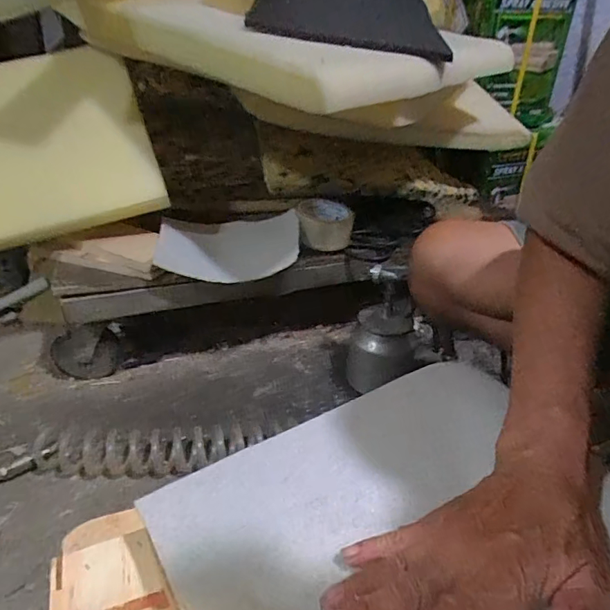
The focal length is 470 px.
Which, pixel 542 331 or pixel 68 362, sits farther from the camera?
pixel 68 362

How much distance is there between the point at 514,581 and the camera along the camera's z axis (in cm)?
23.9

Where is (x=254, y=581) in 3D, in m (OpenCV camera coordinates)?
(-0.032, 0.173, 0.295)

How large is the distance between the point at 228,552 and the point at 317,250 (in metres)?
0.491

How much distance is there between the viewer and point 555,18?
1029mm

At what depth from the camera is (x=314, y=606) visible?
0.284 metres

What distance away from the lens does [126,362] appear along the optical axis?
2.562 ft

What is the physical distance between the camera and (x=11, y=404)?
27.82 inches

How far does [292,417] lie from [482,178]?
729mm

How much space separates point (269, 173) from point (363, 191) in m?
0.168

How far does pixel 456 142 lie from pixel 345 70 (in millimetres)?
403

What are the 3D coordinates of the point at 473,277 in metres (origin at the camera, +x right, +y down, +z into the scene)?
(0.182, -0.029, 0.509)

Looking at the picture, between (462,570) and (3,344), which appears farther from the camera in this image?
(3,344)

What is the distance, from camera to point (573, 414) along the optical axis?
30.3cm

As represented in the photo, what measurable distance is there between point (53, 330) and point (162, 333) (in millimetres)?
241

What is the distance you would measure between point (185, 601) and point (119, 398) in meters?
0.493

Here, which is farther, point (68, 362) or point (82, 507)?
point (68, 362)

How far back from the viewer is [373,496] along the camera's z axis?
35.2 centimetres

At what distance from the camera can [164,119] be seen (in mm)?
812

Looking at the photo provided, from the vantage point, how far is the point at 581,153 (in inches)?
11.23

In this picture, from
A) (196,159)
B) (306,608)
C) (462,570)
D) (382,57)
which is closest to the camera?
(462,570)

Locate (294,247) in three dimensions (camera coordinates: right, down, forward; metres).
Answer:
(-0.015, -0.083, 0.688)

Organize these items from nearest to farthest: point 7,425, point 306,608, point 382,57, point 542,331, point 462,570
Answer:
point 462,570
point 306,608
point 542,331
point 382,57
point 7,425
